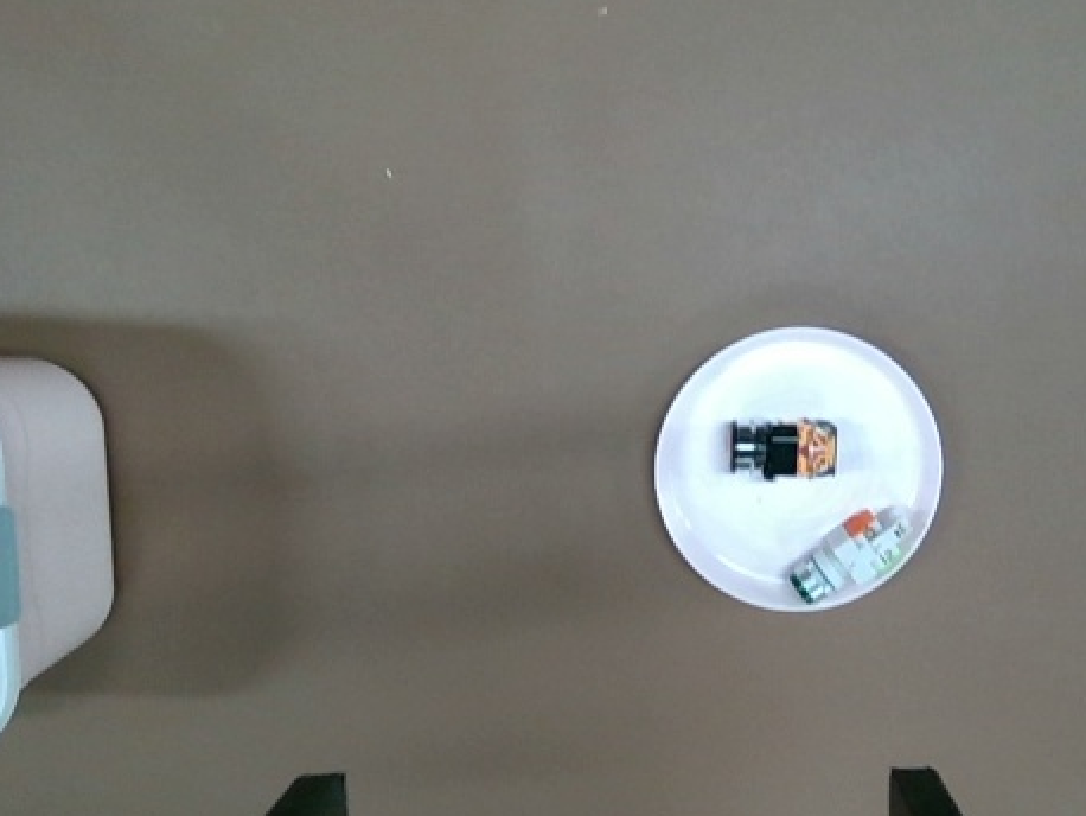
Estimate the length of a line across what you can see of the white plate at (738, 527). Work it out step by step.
Physical size ~ 18.6 cm
Edge pixels: (655, 469), (942, 469)
Size in the image = 942 - 655 = 287 px
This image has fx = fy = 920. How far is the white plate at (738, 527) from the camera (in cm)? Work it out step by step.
Distance = focal length * physical size / size in the image = 920 * 18.6 / 287 = 59.6 cm
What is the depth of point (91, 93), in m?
0.579
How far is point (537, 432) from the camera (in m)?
0.609
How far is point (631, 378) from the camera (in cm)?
60.2
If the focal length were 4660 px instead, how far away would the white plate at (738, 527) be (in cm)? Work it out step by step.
Distance = focal length * physical size / size in the image = 4660 * 18.6 / 287 = 302.0 cm
